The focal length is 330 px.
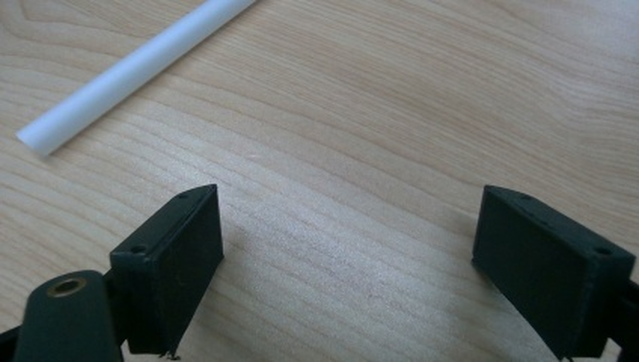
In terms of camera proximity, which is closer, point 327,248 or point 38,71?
point 327,248

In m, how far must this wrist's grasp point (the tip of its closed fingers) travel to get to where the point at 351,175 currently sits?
0.009

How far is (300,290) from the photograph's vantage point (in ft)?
0.330

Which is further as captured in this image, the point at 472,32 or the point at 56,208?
the point at 472,32

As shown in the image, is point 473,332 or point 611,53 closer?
point 473,332

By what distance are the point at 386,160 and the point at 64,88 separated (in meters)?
0.137

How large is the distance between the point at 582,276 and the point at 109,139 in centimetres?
14.8

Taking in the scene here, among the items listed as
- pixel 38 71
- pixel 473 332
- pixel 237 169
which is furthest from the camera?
pixel 38 71

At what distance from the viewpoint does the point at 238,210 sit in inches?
4.36

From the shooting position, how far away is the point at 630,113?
12.0cm

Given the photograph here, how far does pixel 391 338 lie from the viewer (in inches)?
3.70

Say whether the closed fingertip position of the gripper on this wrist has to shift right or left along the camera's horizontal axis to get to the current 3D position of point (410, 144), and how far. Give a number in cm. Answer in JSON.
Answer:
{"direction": "right", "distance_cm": 2.4}

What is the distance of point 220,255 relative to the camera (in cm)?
10.3

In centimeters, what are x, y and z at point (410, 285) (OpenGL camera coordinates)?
(2.8, -3.2, -10.0)

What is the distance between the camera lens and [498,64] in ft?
0.438

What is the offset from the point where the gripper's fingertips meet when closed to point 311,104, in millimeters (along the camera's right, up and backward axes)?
(-12, 36, -16)

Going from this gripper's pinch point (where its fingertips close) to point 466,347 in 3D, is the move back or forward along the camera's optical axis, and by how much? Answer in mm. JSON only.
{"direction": "back", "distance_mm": 20}

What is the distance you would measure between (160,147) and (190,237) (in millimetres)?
65

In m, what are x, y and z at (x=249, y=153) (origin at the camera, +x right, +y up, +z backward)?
(-0.025, 0.010, -0.120)

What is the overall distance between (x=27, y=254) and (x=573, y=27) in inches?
8.95

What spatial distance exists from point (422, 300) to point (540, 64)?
0.355 feet

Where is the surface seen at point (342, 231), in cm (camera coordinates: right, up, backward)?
(0.8, -1.7, -10.7)

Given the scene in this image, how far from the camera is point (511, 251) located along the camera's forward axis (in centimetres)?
7.5

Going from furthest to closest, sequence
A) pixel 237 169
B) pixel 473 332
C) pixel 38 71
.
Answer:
pixel 38 71
pixel 237 169
pixel 473 332

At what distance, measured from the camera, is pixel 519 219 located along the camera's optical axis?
0.237 ft

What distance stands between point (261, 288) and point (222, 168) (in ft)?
0.147

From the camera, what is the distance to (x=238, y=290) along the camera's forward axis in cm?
10.1
